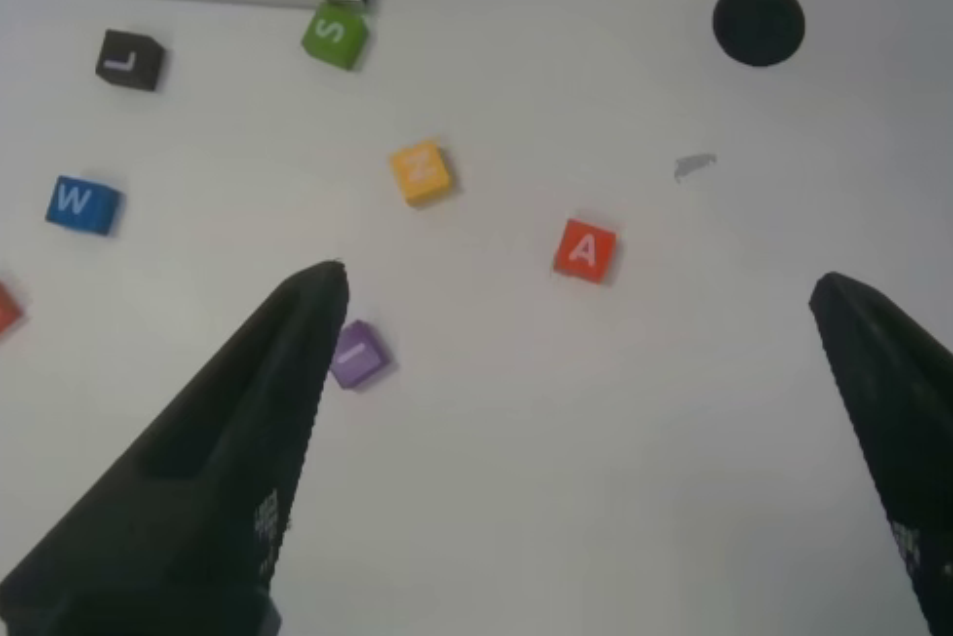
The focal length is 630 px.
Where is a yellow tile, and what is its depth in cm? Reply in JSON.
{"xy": [419, 168], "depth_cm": 37.3}
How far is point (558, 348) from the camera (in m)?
0.378
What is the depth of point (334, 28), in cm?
38.1
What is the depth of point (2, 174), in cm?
39.0
